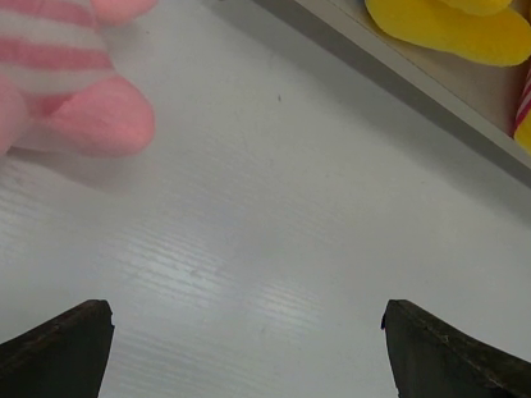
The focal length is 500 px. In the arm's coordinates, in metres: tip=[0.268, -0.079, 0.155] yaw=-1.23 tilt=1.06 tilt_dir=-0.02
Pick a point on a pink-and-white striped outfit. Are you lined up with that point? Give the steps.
Pink-and-white striped outfit: pixel (13, 31)
Where the gripper would land if it went straight down: (114, 300)
Offset right in the picture ≈ -0.058 m
Offset up in the picture ≈ 0.105 m
Picture right, in the arm's axes = (cos(yaw), sin(yaw)) = (cos(-1.23), sin(-1.23)) = (0.334, -0.942)
Picture up, in the arm's axes = (-sin(yaw), cos(yaw)) = (0.942, 0.334)
Move = offset right × picture right + offset up × picture up = -0.058 × (0.334, -0.942) + 0.105 × (0.942, 0.334) = (0.080, 0.090) m
Target = tip + move = (0.268, -0.079) + (0.080, 0.090) = (0.348, 0.011) m
Length of the move = √(0.080² + 0.090²) = 0.120 m
Lined up (within 0.02 m)? 0.120 ≥ 0.02, so no
